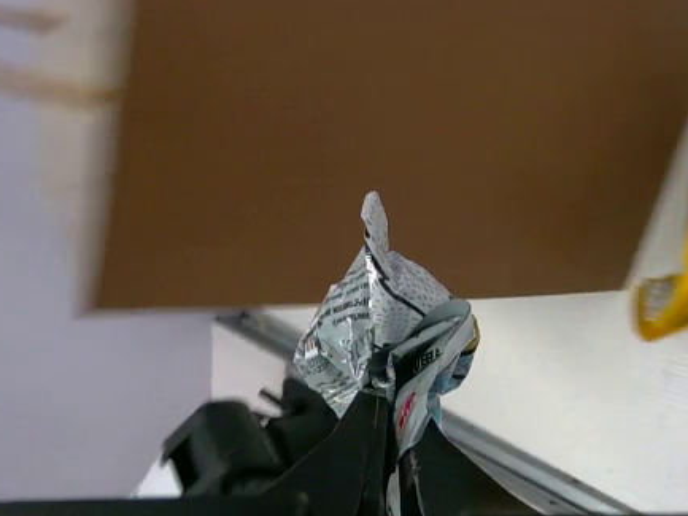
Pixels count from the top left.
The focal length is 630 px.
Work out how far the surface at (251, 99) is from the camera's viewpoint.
~17.9 centimeters
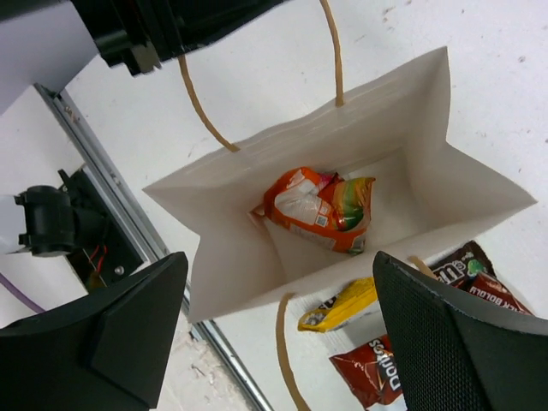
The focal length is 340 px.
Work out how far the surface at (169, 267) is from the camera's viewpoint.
~12.5 centimeters
